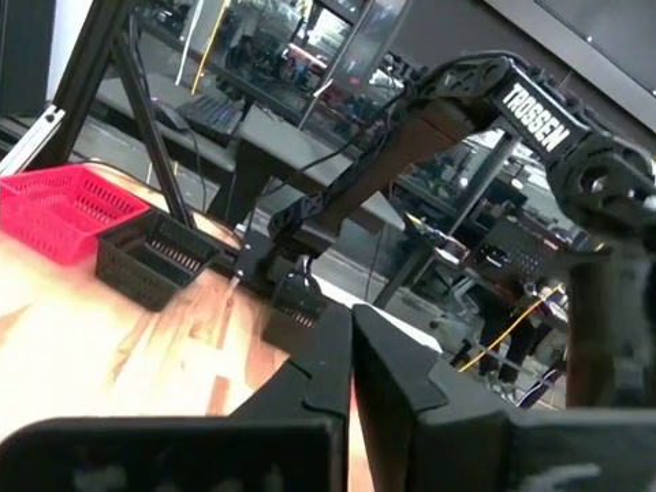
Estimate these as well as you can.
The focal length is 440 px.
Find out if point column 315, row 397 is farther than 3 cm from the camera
Yes

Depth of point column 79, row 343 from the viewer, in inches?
Around 15.7 in

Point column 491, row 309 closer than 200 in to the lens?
Yes

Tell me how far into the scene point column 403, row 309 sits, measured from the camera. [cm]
Around 349.0 cm

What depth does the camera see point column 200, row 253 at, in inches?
Around 24.3 in

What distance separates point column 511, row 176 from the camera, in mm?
Around 3659 mm

